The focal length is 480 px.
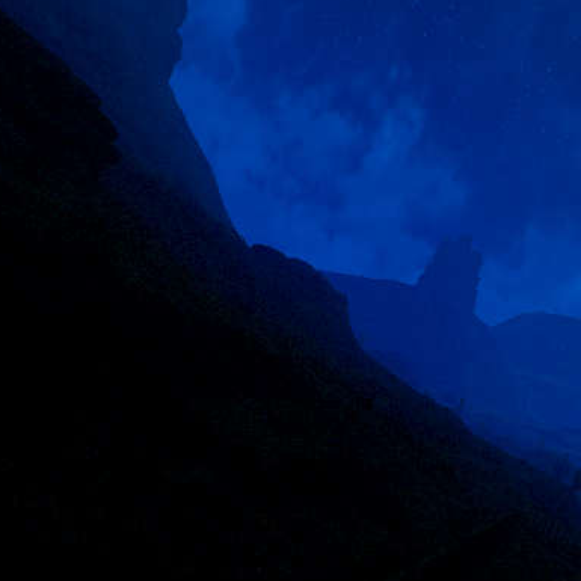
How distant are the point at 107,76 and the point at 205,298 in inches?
1726

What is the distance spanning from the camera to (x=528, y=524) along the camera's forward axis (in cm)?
1739

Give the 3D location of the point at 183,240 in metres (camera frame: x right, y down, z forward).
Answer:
(-6.53, -2.83, 29.98)

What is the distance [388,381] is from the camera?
39806mm

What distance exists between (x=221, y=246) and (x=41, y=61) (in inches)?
770

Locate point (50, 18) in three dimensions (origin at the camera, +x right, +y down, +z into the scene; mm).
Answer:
(-19152, -21180, 41713)

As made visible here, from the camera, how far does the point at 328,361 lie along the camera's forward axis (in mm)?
29147

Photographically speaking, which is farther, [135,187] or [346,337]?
[346,337]

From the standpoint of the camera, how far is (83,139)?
16509 millimetres

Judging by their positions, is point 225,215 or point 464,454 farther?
point 225,215

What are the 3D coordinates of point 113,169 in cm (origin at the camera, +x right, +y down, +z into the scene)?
(-1022, -675, 2903)

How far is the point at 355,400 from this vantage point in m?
18.9

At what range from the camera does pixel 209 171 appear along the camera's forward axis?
7164cm

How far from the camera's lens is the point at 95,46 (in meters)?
49.2

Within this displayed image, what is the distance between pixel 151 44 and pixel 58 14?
1022 inches

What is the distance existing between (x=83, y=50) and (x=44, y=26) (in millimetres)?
7130

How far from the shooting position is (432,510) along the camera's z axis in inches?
516

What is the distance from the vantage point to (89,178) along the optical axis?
16424 mm

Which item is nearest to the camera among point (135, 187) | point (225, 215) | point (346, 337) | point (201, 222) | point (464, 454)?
point (464, 454)

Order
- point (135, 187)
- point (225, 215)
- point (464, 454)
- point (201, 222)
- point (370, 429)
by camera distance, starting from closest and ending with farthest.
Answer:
point (370, 429), point (464, 454), point (135, 187), point (201, 222), point (225, 215)

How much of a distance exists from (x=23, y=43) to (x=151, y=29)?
58.5 metres

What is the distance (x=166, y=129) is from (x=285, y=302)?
98.1 feet

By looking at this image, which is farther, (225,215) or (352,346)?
(225,215)
